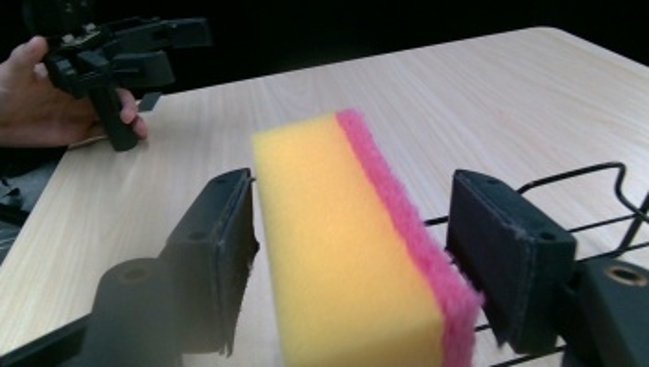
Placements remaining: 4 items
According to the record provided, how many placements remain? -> 4 items
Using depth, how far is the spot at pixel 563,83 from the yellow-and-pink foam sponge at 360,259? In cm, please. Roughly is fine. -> 41 centimetres
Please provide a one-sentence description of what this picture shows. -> A yellow and pink sponge is positioned between the dark jaws of a gripper above a light wooden table, with a black wire rack to the right and a hand holding a black device in the background.
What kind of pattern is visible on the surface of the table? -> The table surface has a light wood-grain pattern.
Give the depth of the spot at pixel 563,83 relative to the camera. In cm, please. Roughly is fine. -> 39 centimetres
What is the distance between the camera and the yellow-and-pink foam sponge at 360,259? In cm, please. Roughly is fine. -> 7 centimetres
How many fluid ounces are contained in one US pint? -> 16 fluid ounces
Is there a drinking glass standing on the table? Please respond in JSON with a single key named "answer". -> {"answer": "no"}
